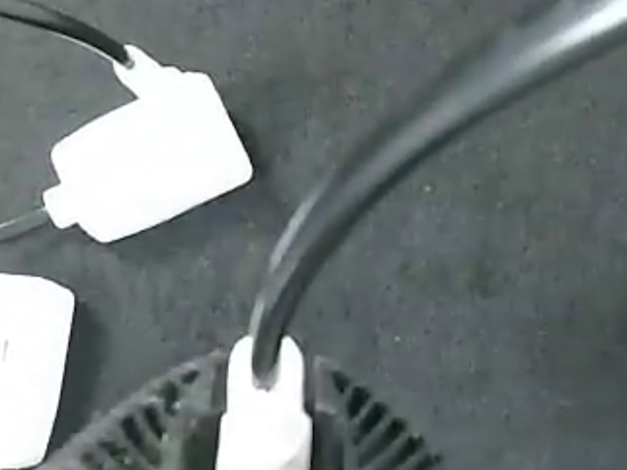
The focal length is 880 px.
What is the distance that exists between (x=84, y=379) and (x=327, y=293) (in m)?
0.071

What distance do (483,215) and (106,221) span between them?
4.10 inches

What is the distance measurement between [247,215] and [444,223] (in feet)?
0.184

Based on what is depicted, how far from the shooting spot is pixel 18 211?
265mm

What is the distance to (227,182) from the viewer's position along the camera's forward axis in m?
0.248

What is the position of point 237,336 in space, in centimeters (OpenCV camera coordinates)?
(-2.1, 2.8, 24.1)

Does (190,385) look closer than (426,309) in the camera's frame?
Yes

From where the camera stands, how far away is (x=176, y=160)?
9.49 inches

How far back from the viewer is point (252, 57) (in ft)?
0.876

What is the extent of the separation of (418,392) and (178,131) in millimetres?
95

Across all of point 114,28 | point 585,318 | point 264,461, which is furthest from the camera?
point 114,28

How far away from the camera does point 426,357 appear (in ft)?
0.753

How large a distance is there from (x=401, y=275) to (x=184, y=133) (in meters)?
0.070

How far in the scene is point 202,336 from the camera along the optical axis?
243 millimetres

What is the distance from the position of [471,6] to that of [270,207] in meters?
0.084

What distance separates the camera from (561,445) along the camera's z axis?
0.217 metres

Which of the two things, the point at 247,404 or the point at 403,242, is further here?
the point at 403,242

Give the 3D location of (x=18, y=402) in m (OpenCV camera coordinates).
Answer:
(-0.076, 0.044, 0.231)

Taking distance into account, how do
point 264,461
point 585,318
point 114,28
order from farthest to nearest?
1. point 114,28
2. point 585,318
3. point 264,461

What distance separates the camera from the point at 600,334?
0.733ft

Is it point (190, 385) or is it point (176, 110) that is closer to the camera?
point (190, 385)

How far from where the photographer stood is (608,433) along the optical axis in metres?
0.216

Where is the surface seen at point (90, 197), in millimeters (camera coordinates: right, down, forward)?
(-61, -10, 244)
